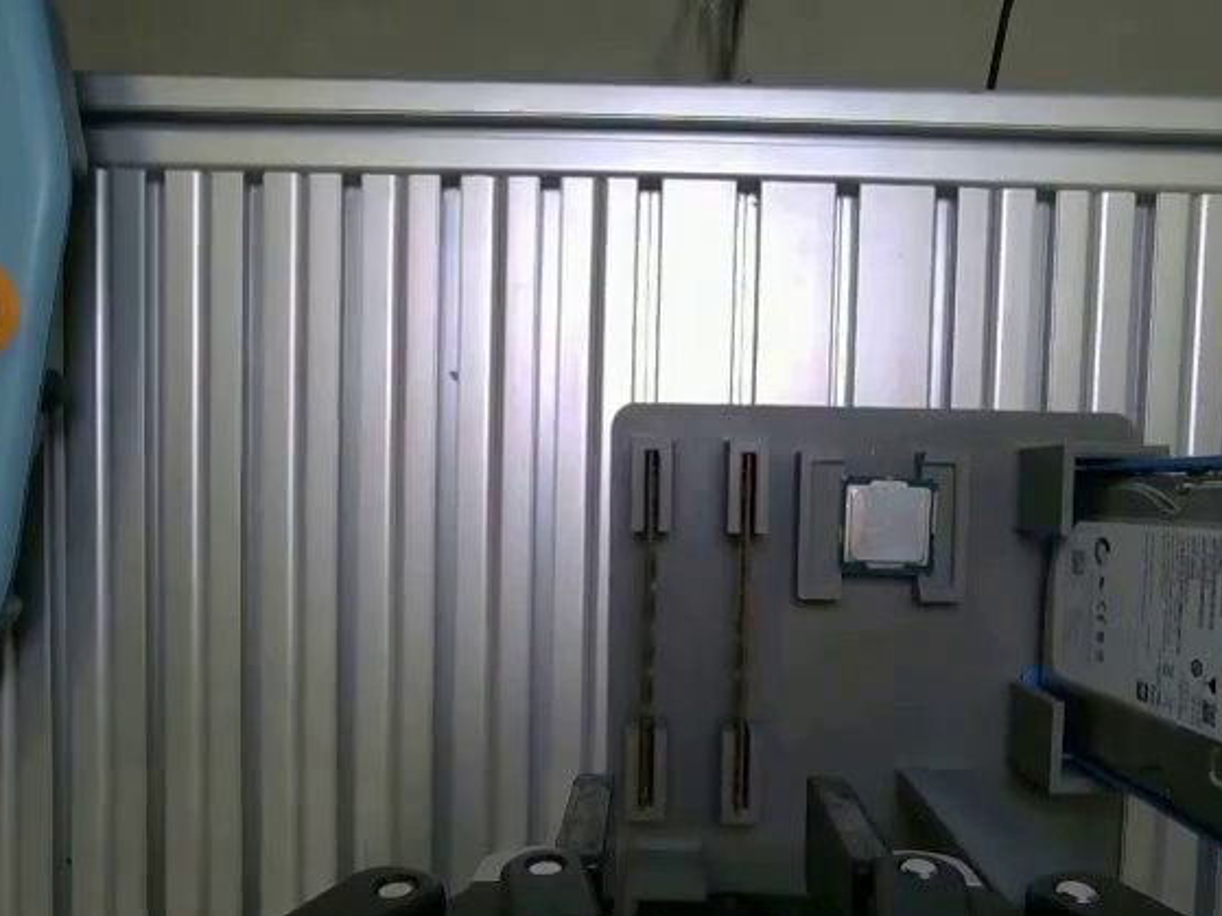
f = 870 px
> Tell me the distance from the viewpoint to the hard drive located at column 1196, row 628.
Somewhere near 24.6 centimeters.
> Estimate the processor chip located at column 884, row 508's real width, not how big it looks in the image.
3.3 centimeters or so.
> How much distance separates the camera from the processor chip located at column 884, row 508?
About 32.8 centimeters from the camera.
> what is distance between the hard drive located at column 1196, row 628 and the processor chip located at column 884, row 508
~11.3 centimeters
